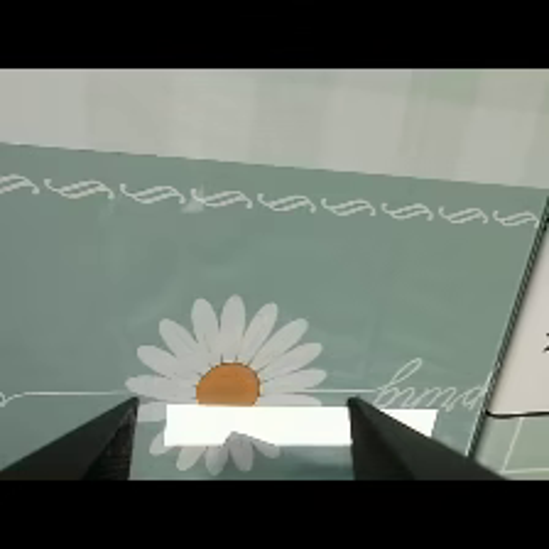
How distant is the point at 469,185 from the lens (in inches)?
12.45

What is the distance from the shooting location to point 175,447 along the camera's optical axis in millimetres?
344

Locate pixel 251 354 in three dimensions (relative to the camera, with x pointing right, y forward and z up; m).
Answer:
(0.008, 0.328, -0.028)

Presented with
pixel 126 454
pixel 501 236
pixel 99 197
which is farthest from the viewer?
pixel 501 236

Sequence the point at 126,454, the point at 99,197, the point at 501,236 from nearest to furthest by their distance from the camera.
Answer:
the point at 126,454
the point at 99,197
the point at 501,236

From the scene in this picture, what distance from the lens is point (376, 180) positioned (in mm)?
303

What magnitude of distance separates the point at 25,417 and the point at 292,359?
157 mm

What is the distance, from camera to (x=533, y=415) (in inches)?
15.38

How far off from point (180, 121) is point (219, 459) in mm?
204

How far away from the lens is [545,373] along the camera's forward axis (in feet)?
1.24

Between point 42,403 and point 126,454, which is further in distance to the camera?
point 42,403

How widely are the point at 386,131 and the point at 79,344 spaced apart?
0.20 metres

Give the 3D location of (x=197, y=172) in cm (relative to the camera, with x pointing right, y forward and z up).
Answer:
(-2.1, 28.3, 6.7)

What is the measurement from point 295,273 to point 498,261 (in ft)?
0.42

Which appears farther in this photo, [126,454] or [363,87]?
[363,87]

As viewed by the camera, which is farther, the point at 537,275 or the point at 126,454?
the point at 537,275

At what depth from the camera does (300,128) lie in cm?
28.4

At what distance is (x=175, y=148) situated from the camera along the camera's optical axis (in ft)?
0.91

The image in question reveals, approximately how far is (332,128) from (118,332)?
0.512 feet

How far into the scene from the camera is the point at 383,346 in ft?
1.13

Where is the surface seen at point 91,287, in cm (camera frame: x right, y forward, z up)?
(-7.7, 29.5, 1.0)

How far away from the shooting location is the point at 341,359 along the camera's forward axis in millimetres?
342

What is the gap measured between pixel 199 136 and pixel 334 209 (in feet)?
0.27
